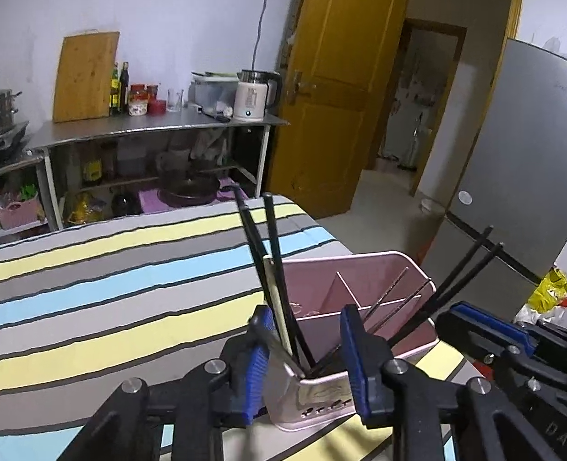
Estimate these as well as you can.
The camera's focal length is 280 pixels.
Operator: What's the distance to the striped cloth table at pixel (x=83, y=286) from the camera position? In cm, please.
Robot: About 32 cm from the camera.
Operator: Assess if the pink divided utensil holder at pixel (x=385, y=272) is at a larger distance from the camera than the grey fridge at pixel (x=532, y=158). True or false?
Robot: False.
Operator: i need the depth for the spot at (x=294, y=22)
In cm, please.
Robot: Looks like 124 cm.
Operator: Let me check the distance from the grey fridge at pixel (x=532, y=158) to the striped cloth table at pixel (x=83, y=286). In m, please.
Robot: My estimate is 1.21 m.
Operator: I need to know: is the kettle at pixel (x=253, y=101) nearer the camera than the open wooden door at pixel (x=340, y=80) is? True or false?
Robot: True.
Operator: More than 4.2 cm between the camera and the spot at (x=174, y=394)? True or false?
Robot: True.
